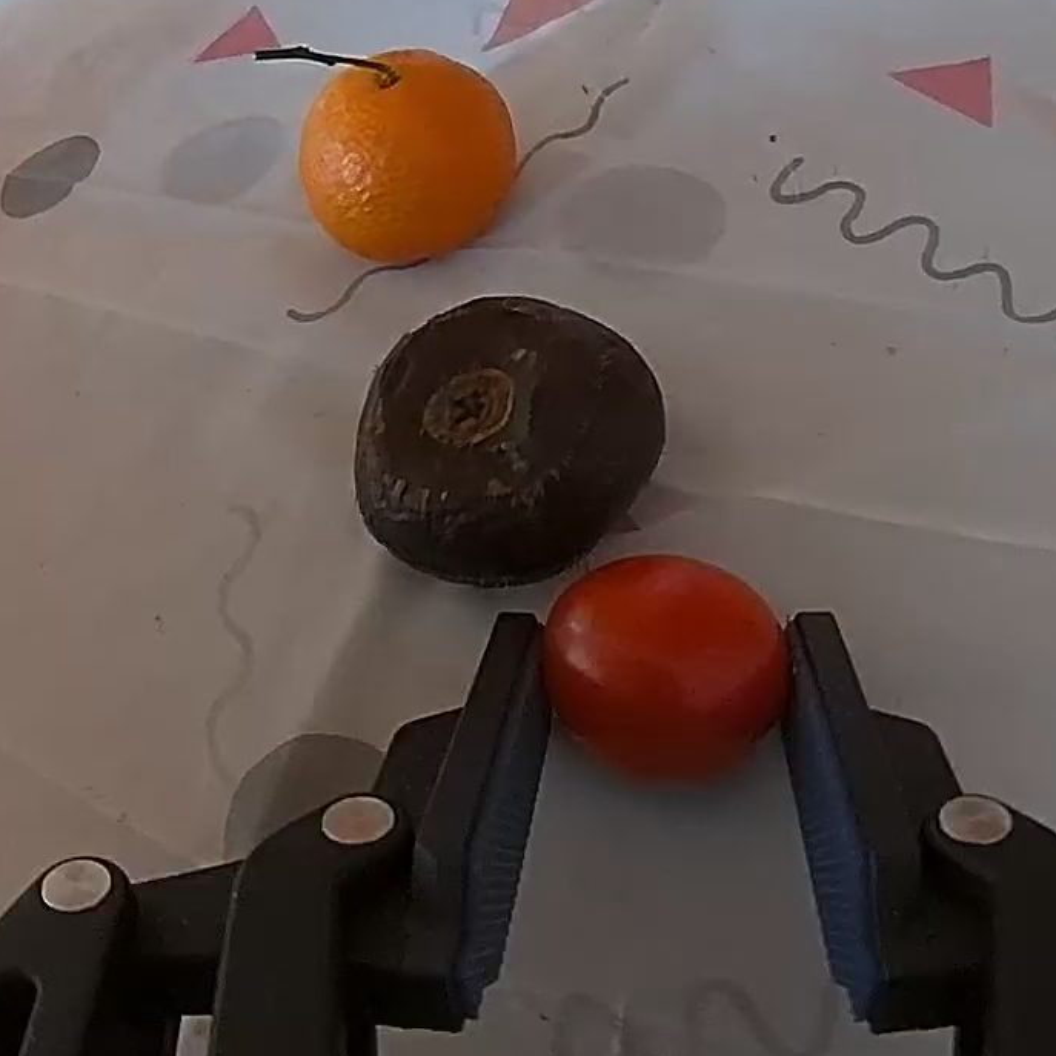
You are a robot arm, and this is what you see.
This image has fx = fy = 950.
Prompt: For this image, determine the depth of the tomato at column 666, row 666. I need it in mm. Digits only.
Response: 104

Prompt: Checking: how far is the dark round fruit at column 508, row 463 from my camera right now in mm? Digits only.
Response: 122

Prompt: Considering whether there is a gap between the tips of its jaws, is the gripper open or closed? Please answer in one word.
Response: Open

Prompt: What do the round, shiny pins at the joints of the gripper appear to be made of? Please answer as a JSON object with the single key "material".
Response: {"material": "metal"}

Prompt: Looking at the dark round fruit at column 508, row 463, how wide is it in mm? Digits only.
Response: 42

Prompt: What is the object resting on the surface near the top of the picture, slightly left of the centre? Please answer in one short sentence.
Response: It is an orange citrus fruit with a short, dark stem.

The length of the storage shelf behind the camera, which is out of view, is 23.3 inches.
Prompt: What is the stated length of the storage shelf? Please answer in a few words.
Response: 23.3 inches

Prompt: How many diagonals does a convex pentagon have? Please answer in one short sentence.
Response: A convex pentagon has five diagonals.

